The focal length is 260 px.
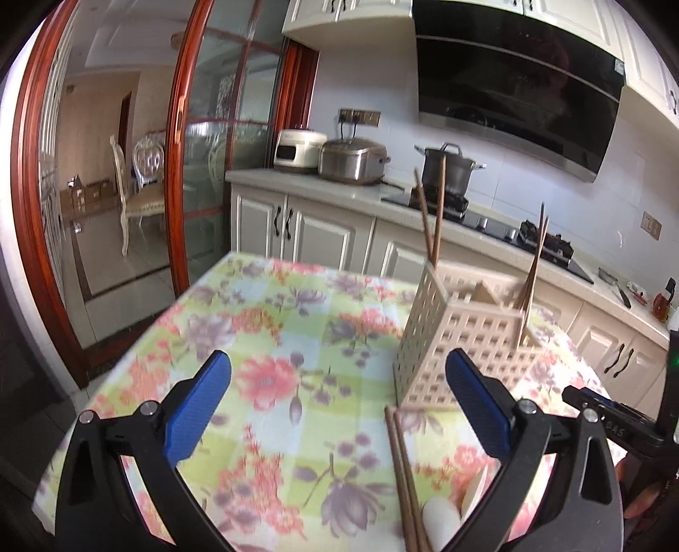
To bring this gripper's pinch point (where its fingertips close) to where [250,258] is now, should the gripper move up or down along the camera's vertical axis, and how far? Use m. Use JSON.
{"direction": "up", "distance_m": 0.079}

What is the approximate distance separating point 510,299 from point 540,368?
0.207m

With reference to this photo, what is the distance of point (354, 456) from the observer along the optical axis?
0.207m

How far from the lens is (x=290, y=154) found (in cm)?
115.5

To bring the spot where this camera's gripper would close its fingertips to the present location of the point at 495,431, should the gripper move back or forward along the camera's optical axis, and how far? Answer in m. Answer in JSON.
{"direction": "back", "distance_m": 0.069}

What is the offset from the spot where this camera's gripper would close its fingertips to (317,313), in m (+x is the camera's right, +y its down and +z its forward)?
(-0.033, 0.018, 0.273)

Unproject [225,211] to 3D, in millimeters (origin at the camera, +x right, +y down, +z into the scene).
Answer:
(-669, -401, 1414)

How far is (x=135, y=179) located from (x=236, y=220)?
2.318m

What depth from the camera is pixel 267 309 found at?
0.392 meters

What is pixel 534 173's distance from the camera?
0.908 meters

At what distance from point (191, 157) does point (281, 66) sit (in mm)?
815

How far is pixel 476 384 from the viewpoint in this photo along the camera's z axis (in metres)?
0.081

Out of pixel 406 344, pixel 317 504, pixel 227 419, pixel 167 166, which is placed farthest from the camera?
pixel 167 166

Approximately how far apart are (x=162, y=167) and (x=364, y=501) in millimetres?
3665

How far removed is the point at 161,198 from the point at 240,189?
1.484 meters

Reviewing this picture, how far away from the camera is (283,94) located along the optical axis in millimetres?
1300

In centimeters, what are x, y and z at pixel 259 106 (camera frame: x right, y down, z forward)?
(-46.7, -102.8, 126.5)

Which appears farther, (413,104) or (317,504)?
(413,104)

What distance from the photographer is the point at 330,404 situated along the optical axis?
0.260 metres

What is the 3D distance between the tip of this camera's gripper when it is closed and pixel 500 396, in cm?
8.2

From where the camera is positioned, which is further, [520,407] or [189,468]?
[189,468]

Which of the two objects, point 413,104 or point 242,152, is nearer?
point 413,104

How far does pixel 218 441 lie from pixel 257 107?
5.306 feet

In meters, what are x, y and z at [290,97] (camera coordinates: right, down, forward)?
(-0.302, -1.140, 1.335)

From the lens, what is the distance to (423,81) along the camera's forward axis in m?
0.870

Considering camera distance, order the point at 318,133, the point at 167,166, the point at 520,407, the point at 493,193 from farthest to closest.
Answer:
1. the point at 318,133
2. the point at 493,193
3. the point at 167,166
4. the point at 520,407

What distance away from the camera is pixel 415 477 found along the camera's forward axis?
189 millimetres
